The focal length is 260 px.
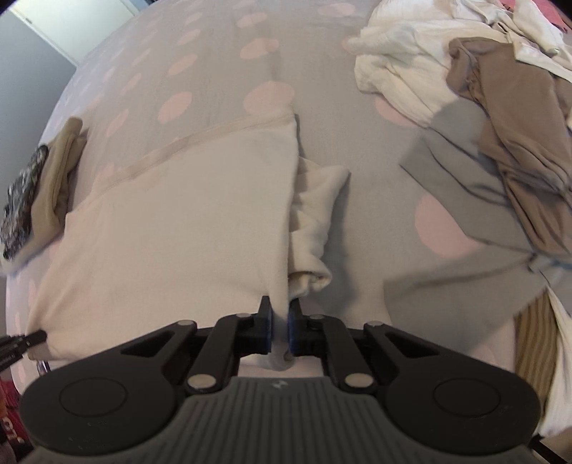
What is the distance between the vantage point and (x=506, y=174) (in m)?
0.17

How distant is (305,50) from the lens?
0.34 meters

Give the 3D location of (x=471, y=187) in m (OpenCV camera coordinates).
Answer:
(0.183, -0.052, 0.208)

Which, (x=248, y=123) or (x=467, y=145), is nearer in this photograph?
(x=467, y=145)

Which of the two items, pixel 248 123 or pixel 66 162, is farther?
pixel 66 162

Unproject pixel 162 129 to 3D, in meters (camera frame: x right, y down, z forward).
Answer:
(-0.195, -0.185, 0.386)

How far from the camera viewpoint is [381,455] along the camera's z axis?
0.04 metres

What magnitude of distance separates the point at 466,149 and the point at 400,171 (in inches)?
2.98

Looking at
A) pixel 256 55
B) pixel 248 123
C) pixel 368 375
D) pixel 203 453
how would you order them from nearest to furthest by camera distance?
pixel 203 453 → pixel 368 375 → pixel 248 123 → pixel 256 55

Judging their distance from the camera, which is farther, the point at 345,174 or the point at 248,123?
the point at 248,123

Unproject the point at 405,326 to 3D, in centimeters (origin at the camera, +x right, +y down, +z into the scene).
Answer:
(10.7, 7.4, 20.7)

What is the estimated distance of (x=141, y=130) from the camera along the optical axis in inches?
16.13

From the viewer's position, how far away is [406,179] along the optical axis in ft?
0.80

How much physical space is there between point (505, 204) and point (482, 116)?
0.295 ft

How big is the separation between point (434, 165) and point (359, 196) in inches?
3.48

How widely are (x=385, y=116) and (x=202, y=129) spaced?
0.25 m

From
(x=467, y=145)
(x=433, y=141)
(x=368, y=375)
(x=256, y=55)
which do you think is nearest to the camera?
(x=368, y=375)

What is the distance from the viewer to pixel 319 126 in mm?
293

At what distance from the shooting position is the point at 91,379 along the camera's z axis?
1.96 inches

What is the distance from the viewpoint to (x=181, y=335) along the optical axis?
8.2 centimetres

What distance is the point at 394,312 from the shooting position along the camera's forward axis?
8.42 inches

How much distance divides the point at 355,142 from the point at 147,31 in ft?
3.04

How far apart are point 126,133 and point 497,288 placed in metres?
0.60
